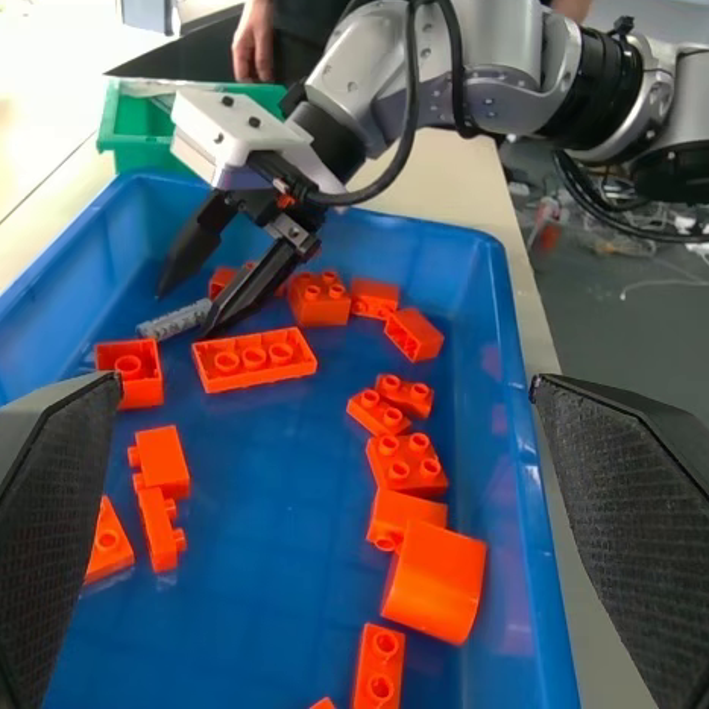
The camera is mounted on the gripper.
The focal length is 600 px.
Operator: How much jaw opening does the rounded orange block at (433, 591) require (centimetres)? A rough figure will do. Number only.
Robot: 3
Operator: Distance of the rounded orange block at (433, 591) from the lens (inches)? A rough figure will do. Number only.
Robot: 8
